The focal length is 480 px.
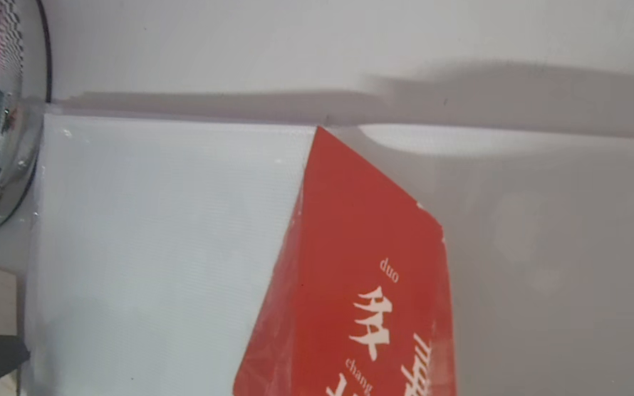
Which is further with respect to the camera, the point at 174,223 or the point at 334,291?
the point at 174,223

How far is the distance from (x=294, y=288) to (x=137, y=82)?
14.1cm

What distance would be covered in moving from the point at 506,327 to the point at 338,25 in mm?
118

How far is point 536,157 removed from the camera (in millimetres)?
136

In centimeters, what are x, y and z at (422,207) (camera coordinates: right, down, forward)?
(3.6, 0.3, 15.4)

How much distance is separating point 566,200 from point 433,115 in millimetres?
50

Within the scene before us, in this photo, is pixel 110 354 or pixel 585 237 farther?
pixel 110 354

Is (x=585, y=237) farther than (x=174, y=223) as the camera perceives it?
No

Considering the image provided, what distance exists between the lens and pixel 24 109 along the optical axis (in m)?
0.29

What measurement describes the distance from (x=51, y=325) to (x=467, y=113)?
233 mm

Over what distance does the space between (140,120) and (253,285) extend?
0.333 feet

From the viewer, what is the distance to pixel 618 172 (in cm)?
12.3

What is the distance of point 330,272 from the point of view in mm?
155

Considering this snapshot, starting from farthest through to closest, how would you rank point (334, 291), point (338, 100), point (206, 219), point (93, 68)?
point (93, 68) > point (206, 219) > point (338, 100) > point (334, 291)

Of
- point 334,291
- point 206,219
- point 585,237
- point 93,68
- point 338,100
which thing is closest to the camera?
point 585,237

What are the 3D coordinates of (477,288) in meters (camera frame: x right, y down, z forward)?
(0.050, 0.026, 0.139)

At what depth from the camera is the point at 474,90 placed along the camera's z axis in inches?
5.93

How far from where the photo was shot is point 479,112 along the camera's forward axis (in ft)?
0.49

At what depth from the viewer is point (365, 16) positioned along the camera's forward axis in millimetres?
179

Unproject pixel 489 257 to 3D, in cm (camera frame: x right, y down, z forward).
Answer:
(5.3, 1.7, 13.8)

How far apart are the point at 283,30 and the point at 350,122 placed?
51mm

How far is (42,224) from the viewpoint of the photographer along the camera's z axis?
0.918ft

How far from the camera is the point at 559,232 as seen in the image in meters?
0.13
